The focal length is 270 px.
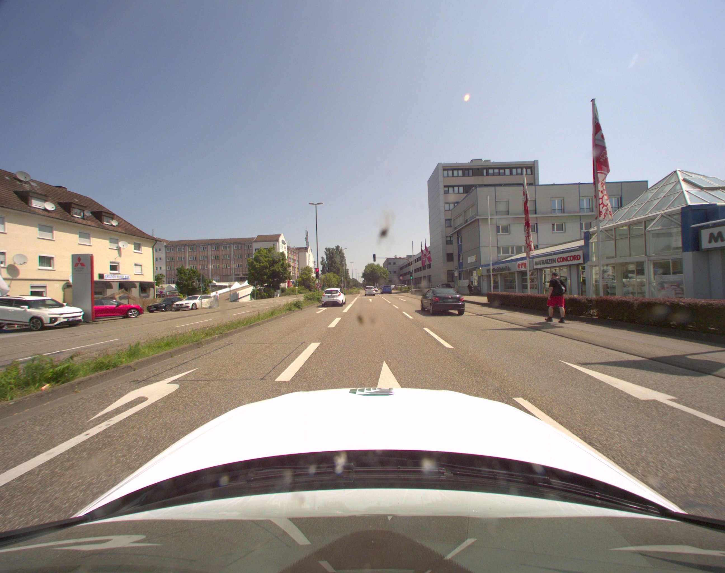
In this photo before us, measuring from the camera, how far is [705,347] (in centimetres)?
561

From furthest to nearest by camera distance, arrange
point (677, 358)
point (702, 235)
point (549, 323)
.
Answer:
point (702, 235) → point (549, 323) → point (677, 358)

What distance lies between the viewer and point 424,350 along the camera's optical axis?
6.39m

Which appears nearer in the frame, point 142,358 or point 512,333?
point 142,358

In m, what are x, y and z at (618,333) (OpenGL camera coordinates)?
(6.82, -1.31, -7.37)

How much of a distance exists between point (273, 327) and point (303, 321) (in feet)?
5.89

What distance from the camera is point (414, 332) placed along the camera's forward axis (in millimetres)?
8741

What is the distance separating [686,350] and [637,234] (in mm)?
12698

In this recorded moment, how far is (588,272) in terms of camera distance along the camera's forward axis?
1779cm

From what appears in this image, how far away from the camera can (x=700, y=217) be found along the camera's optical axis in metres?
12.2

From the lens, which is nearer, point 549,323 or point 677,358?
point 677,358

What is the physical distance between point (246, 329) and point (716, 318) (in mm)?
13002

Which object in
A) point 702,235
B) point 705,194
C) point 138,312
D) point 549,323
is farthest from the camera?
point 138,312

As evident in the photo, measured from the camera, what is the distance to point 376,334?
8.52m

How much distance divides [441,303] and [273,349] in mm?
8246

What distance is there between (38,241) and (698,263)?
47.1 meters

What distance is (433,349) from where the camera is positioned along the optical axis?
21.1 ft

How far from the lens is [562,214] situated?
35.2 m

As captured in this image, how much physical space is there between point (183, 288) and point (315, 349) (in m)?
55.6

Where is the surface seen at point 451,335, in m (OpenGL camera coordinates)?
(2.53, -1.49, -8.13)

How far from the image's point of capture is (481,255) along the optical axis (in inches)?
1392

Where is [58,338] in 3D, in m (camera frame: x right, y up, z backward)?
(-12.94, -2.21, -11.36)
